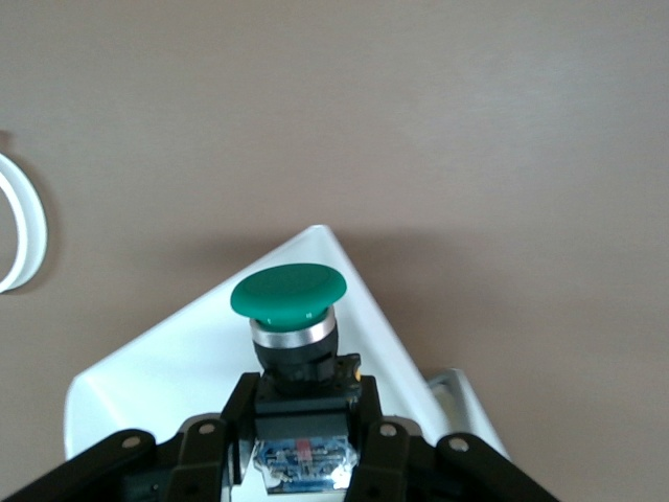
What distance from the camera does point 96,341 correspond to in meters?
0.42

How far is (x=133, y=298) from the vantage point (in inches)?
16.06

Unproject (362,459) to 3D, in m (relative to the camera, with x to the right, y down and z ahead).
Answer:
(0.006, 0.053, 0.102)

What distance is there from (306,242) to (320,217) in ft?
0.20

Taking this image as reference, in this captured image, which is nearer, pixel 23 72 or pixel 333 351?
pixel 333 351

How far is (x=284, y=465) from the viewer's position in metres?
0.13

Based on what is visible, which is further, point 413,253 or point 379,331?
point 413,253

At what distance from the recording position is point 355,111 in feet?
1.11

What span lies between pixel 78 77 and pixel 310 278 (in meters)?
0.37

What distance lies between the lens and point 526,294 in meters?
0.34

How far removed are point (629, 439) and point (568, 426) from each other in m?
0.05

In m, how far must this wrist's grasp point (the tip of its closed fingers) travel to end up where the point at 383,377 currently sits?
0.13

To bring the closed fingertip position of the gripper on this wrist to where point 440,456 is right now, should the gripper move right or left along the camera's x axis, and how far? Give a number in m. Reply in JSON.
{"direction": "right", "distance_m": 0.038}

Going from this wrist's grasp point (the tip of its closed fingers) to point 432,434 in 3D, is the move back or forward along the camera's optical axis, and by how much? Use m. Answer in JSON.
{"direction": "forward", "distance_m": 0.098}

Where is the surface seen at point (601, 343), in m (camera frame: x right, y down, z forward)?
(0.225, 0.077, 0.341)

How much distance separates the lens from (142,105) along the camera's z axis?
36.7cm

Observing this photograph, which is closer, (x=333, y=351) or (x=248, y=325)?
(x=333, y=351)

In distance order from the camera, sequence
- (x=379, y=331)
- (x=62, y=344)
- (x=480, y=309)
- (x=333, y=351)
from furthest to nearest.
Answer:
(x=62, y=344) → (x=480, y=309) → (x=379, y=331) → (x=333, y=351)

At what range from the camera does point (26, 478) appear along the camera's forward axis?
1.553 feet

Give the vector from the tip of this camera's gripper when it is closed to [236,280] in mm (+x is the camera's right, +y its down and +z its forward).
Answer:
(-73, -36, 176)

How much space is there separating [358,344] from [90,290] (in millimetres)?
297

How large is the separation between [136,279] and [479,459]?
0.38 m

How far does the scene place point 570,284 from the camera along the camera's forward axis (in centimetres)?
33.6

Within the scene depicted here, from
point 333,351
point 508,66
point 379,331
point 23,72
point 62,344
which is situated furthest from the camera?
point 62,344

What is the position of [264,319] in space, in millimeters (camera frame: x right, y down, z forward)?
(-22, 21, 125)

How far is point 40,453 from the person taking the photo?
0.47m

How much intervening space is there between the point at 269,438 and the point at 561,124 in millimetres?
313
